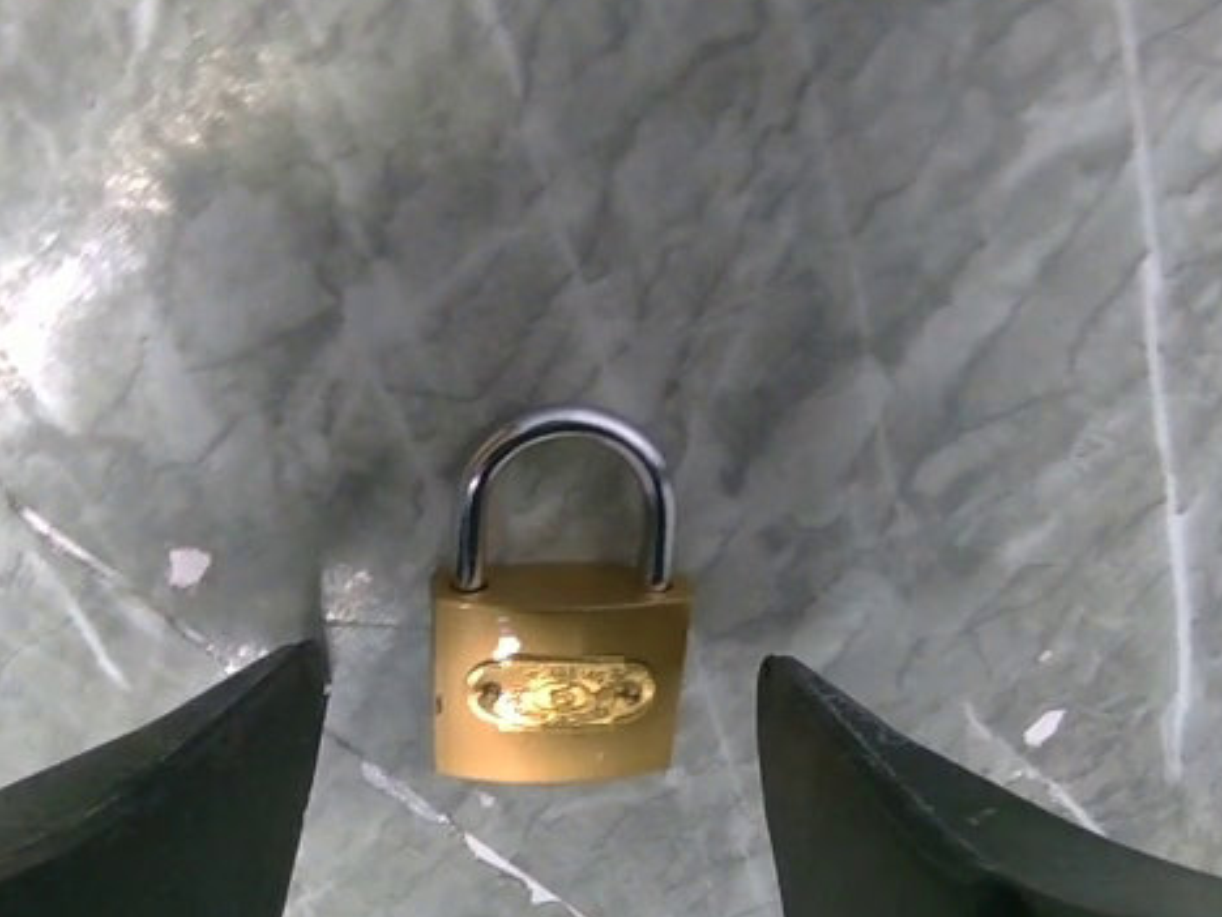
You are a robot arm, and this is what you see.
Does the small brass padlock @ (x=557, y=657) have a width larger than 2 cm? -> Yes.
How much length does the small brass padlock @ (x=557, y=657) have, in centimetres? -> Roughly 5.5 cm.
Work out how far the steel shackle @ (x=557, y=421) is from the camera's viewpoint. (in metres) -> Approximately 0.139 m.
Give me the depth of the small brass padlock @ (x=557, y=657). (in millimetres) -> About 143 mm from the camera.
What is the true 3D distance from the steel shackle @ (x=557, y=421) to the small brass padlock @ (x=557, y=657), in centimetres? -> About 3.3 cm, straight-line.
